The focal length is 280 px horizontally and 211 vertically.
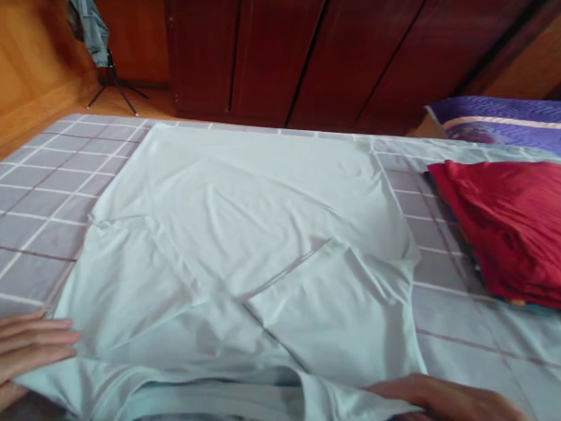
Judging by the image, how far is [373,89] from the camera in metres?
1.511

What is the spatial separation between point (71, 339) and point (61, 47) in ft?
7.018

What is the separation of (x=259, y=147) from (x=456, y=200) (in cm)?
30.0

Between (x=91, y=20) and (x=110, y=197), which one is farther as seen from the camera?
(x=91, y=20)

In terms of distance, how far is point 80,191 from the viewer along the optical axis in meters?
0.375

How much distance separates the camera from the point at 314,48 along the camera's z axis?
4.242 feet

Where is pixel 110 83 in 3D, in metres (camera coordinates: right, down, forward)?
(-1.088, -1.097, 1.478)

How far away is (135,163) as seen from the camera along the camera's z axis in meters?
0.437

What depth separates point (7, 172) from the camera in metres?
0.372

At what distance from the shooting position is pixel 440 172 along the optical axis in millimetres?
510

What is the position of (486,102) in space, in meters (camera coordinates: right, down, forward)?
(0.714, -0.521, 1.141)

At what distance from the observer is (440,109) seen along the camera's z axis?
1127 mm

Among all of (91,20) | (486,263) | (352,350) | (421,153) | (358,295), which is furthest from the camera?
(91,20)

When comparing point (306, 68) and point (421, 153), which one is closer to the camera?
point (421, 153)

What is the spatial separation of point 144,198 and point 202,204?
0.090 meters

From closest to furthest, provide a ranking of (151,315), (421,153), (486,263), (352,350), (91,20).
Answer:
(151,315) < (352,350) < (486,263) < (421,153) < (91,20)

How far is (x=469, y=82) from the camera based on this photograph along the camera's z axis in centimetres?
144.4

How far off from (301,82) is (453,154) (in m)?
1.185

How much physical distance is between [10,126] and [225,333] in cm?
197.6

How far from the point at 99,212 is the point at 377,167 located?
1.504 feet

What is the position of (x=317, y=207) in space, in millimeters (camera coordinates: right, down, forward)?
(50, -9, 440)

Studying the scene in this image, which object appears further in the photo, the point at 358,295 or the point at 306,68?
the point at 306,68

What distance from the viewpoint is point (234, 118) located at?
1.689 meters
